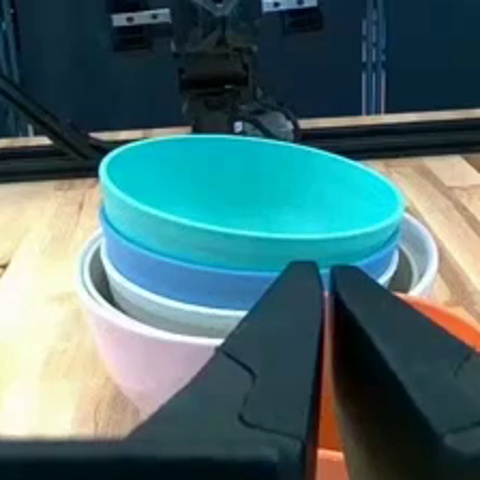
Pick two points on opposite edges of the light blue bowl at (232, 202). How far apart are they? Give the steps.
Real size ≈ 14.0 cm
Edges: (103, 202), (401, 202)
Size in pixels = 401 - 103 = 298 px
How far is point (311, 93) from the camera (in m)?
1.680
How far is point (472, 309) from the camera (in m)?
0.466
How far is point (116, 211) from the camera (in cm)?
30.4
